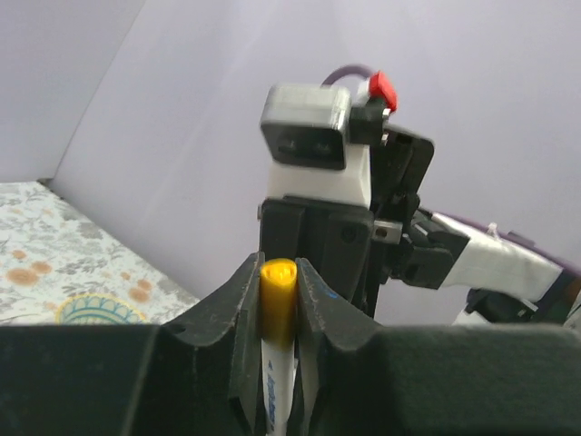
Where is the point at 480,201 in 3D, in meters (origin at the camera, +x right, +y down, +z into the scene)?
(0.375, -0.038, 0.671)

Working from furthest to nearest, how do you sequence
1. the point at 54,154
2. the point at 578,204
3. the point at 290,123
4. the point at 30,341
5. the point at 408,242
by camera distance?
the point at 54,154 → the point at 578,204 → the point at 408,242 → the point at 290,123 → the point at 30,341

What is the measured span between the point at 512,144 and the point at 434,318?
1.203 feet

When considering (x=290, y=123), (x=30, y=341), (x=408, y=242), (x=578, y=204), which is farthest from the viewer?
(x=578, y=204)

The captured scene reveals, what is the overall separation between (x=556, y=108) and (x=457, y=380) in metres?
0.787

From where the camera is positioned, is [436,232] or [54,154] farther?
[54,154]

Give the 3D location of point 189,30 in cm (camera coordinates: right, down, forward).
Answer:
(-19.7, -39.9, 73.8)

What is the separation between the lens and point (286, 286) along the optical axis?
113 millimetres

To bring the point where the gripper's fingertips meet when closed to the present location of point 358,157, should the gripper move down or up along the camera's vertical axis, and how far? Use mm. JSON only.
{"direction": "up", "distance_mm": 50}

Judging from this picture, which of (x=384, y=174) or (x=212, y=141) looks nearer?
(x=384, y=174)

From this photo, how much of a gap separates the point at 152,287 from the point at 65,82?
44.1cm

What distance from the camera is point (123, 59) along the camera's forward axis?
2.523ft

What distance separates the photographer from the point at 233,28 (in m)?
0.721

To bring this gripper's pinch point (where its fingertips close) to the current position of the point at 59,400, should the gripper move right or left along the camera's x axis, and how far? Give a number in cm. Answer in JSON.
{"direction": "left", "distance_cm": 1.8}

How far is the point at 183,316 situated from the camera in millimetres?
85

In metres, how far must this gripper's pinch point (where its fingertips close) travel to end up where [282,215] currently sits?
0.039

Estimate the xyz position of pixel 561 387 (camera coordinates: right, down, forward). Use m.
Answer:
(0.024, 0.014, 0.030)

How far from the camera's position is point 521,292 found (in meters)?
0.396

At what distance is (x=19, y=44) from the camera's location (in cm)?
57.2

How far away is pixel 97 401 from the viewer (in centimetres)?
3.0

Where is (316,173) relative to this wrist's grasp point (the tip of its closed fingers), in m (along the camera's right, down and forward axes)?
(0.019, -0.043, 0.039)

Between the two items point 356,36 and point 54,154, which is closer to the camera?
point 356,36

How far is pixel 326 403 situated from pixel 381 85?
0.157 m

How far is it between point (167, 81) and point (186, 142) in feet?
0.444

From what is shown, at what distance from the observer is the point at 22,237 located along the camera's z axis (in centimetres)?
59.0

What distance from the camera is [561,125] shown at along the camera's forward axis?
24.66 inches

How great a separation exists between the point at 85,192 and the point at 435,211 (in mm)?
767
